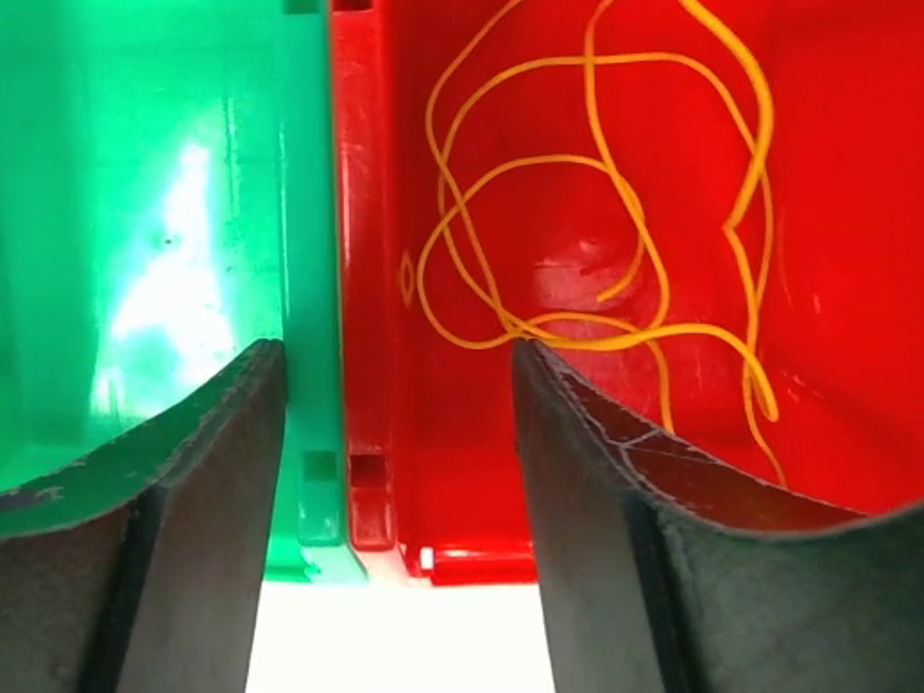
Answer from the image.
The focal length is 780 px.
fingertips—the green bin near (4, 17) distance?
A: 2.8 inches
B: 5.7 inches
C: 11.6 inches
D: 23.4 inches
B
